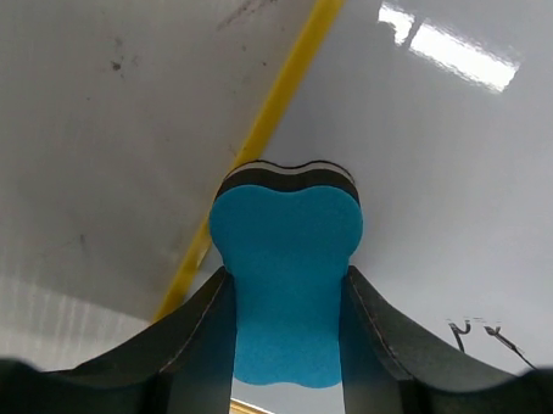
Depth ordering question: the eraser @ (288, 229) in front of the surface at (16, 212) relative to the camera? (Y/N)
Y.
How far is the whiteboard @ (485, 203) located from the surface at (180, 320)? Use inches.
They're about 4 in apart.
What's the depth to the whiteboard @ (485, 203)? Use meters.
It's about 0.14 m away.
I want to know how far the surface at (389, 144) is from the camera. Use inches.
Around 5 in.
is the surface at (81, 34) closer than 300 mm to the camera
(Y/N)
Y.
